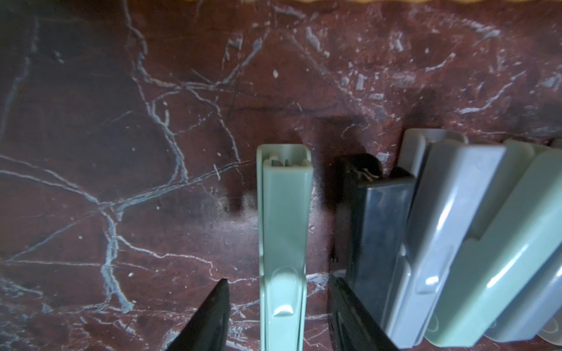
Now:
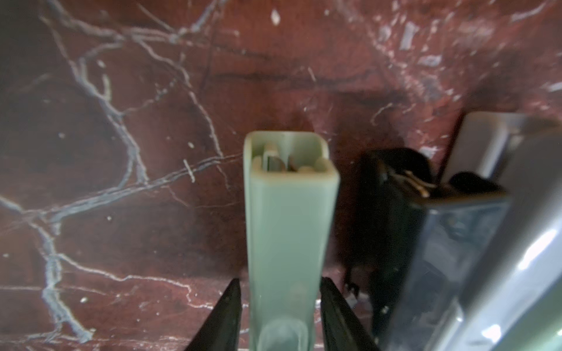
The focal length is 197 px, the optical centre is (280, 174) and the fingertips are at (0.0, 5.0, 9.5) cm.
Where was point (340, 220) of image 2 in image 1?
[325, 207]
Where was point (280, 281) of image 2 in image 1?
[281, 237]
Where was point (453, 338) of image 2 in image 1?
[407, 290]
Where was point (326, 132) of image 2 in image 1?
[311, 143]
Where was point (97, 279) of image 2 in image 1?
[143, 256]
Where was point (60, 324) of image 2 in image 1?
[110, 296]
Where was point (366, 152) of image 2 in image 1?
[339, 157]
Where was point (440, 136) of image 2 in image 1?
[390, 145]
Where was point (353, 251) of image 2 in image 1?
[335, 230]
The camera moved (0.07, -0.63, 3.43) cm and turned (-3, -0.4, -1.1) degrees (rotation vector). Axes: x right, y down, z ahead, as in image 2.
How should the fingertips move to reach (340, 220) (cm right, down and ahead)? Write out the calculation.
Match in image 1: (325, 207)
Lens distortion: small
With the camera's turn undone = (325, 207) rotated by (3, 0.4, 1.1) degrees = (326, 197)
Disparity in y = 197 − 220 = -23 px
Pixels from centre = 197 − 174 = 23 px
Depth = (focal length × move down − pixels from centre × move ahead) ÷ disparity = (197 × (-0.63) − 23 × 3.43) ÷ (-23) = (-124.11 − 78.89) ÷ (-23) = -203 ÷ (-23) = 8.8 cm
Right of the camera ≈ 2.7 cm
Down from the camera ≈ 1.9 cm
Offset = (right, down, depth) − fingertips = (2.7, 1.9, 8.8) − (0.0, 5.0, 9.5) = (2.7, -3.1, -0.7) cm
If I closed now, would that point be between the fingertips? no
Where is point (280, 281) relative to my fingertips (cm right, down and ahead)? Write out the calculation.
Match in image 1: (281, 237)
Lens distortion: small
With the camera's turn undone = (281, 237) rotated by (3, 0.4, 1.1) degrees = (281, 226)
Disparity in y = 226 − 281 = -55 px
Pixels from centre = 226 − 174 = 52 px
Depth = (focal length × move down − pixels from centre × move ahead) ÷ disparity = (197 × (-0.63) − 52 × 3.43) ÷ (-55) = (-124.11 − 178.36) ÷ (-55) = -302.47 ÷ (-55) = 5.5 cm
Right of the camera ≈ 0.0 cm
Down from the camera ≈ 2.8 cm
Offset = (right, down, depth) − fingertips = (0.0, 2.8, 5.5) − (0.0, 5.0, 9.5) = (0.0, -2.2, -4.0) cm
If I closed now, would that point be between the fingertips? no
